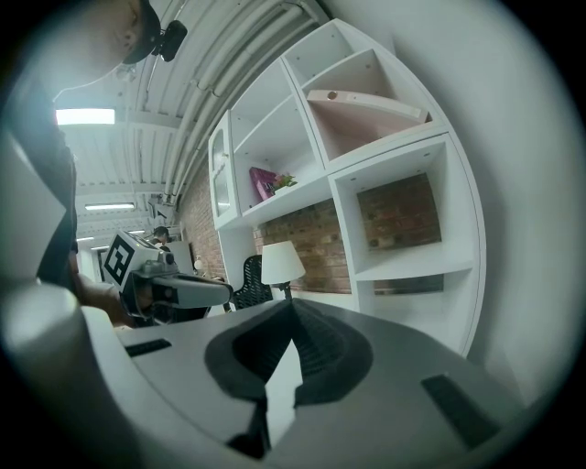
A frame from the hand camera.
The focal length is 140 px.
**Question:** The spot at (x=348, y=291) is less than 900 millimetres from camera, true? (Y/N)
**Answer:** Y

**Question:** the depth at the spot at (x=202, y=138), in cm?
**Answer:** 127.8 centimetres

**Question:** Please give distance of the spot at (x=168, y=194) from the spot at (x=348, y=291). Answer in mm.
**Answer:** 3314 millimetres

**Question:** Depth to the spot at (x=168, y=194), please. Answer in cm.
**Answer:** 215.3 centimetres

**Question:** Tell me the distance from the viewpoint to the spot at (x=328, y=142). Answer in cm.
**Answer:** 33.4 centimetres

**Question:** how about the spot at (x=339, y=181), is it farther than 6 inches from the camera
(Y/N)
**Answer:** Y

